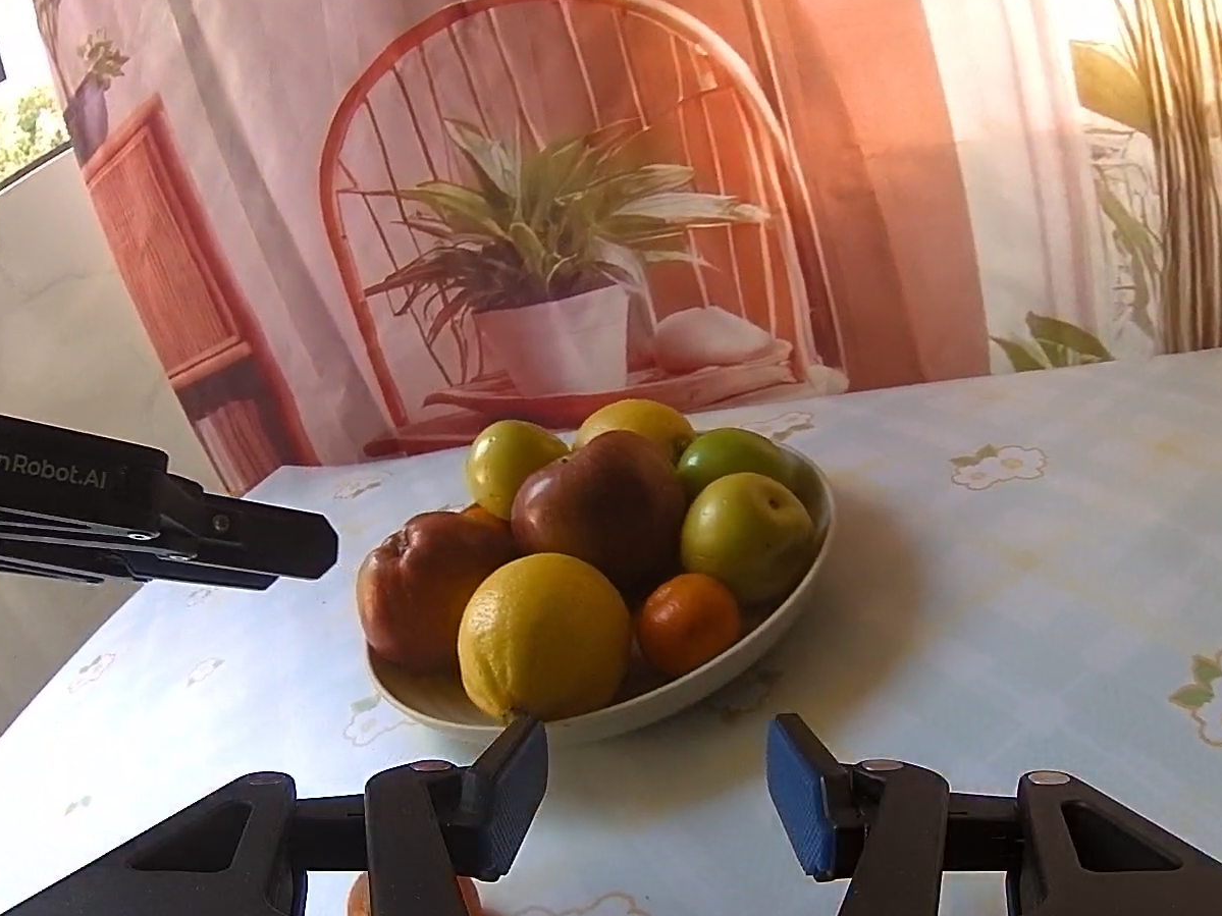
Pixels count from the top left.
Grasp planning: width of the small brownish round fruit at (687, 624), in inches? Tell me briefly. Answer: Probably around 1.3 inches.
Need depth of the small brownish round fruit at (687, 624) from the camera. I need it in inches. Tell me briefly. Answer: Roughly 9.2 inches.
